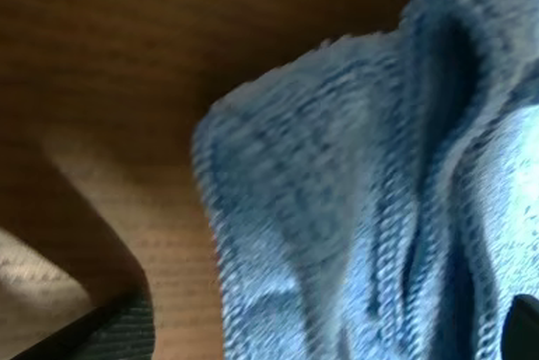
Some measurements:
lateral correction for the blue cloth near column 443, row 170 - Right
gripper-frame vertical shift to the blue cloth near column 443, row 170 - 0.025 metres up
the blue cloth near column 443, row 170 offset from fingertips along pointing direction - 0.018 metres
